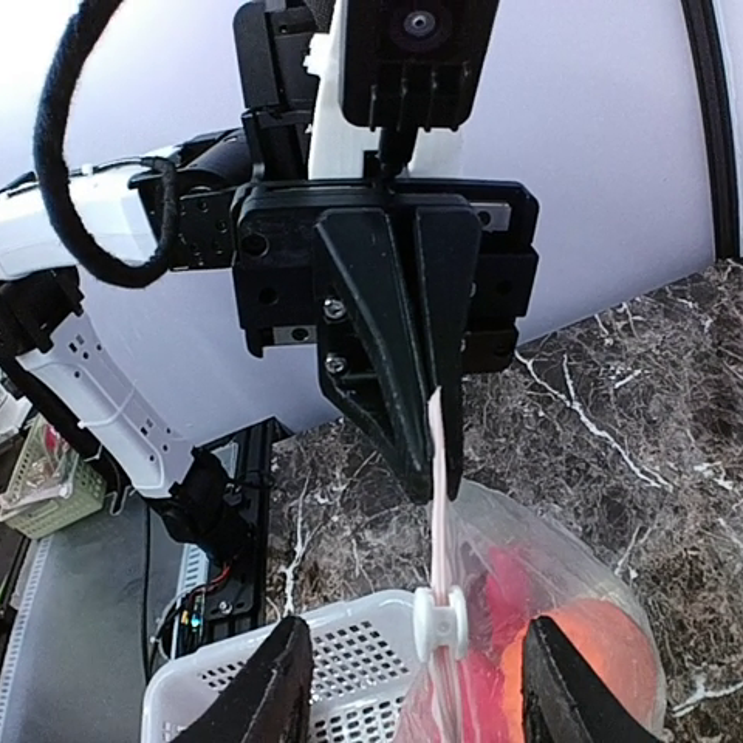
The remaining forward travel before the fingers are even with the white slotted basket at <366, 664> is 18.0 cm.
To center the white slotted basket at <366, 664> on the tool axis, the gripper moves 4.1 cm to the left and 28.8 cm down.
